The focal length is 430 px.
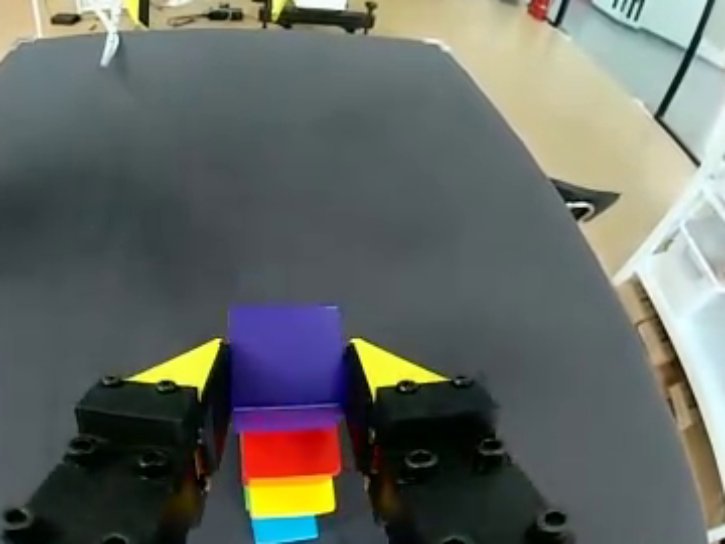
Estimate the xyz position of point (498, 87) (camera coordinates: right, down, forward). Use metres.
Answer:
(0.844, -1.053, 2.280)

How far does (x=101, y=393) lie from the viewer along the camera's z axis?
0.225ft

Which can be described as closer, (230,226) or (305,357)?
(305,357)

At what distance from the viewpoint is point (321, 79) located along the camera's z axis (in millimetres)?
465

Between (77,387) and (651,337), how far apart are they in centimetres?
162.4

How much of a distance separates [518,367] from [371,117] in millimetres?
297

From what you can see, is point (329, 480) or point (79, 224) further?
point (79, 224)

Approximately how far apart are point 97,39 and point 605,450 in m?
0.728

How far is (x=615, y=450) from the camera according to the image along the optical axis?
0.881ft

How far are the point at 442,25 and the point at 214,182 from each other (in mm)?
3061

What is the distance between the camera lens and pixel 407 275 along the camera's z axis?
12.80 inches

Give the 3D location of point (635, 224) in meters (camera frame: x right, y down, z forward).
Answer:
(1.365, -0.160, 1.797)

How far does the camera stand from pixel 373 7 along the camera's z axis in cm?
225.0

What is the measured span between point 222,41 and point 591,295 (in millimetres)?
531

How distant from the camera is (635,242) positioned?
171.4 centimetres

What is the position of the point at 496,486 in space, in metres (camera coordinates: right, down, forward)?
(0.023, 0.037, 0.063)

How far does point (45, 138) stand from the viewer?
316mm

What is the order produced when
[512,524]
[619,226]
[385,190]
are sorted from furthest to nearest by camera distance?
1. [619,226]
2. [385,190]
3. [512,524]

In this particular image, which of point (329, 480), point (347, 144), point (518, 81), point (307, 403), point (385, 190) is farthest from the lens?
point (518, 81)

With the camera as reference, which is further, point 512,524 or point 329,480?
point 329,480

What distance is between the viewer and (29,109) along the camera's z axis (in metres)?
0.332

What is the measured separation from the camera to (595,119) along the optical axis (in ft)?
7.803

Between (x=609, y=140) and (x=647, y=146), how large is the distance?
1.496 feet
